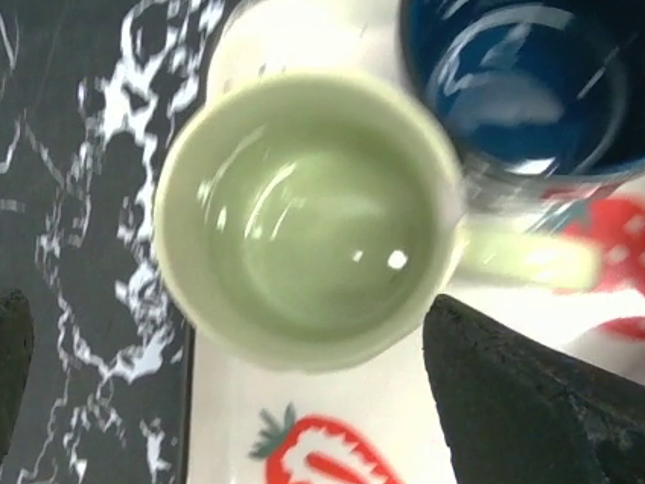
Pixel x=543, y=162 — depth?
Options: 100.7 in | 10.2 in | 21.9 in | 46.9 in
10.2 in
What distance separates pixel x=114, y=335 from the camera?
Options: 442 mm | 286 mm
286 mm
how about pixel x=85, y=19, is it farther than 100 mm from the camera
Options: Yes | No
Yes
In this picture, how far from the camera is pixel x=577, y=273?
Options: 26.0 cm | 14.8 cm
26.0 cm
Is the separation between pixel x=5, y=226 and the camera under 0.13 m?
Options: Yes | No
No
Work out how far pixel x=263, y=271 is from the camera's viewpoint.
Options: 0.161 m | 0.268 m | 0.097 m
0.268 m
